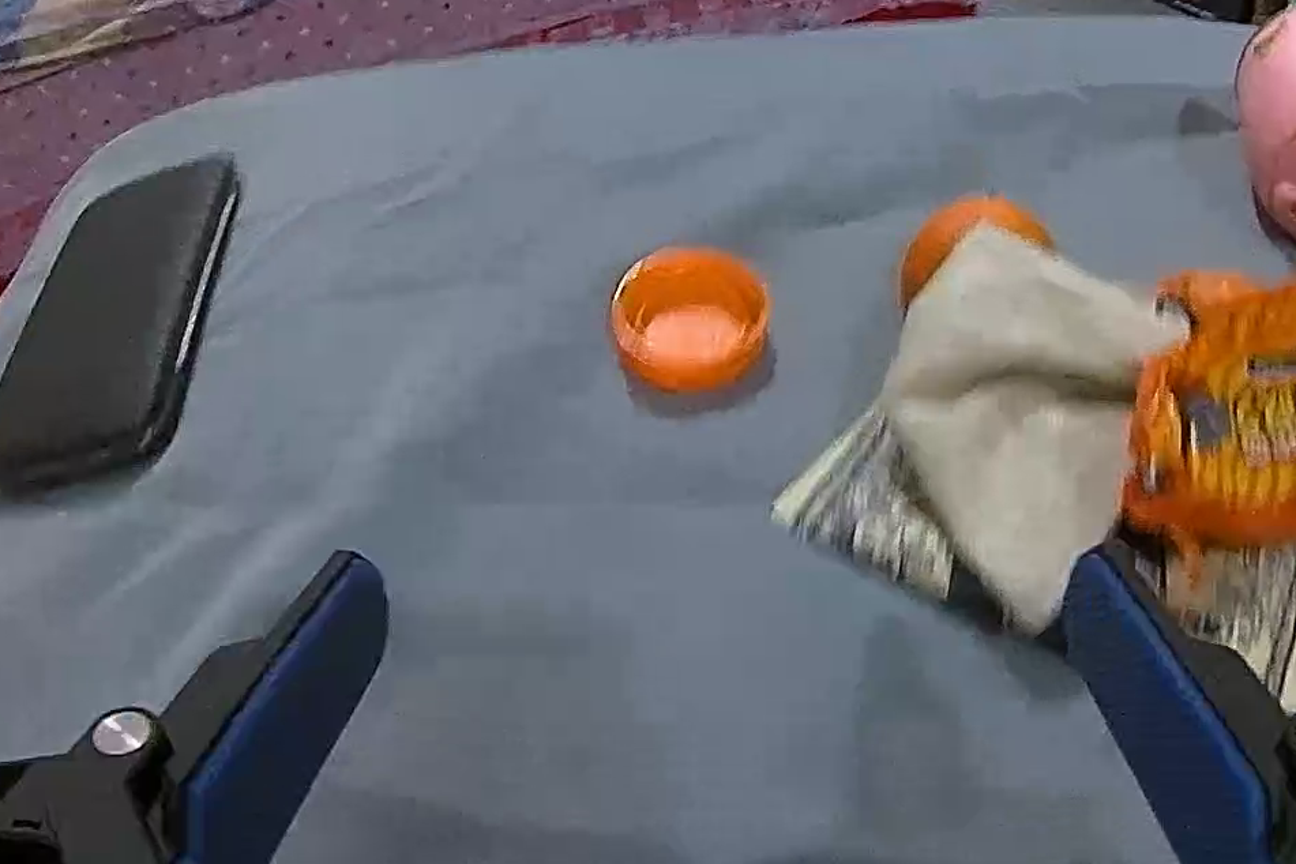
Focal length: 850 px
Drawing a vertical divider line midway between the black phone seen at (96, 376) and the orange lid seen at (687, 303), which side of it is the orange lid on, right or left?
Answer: Right
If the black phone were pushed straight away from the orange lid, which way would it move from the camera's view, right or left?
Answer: Left
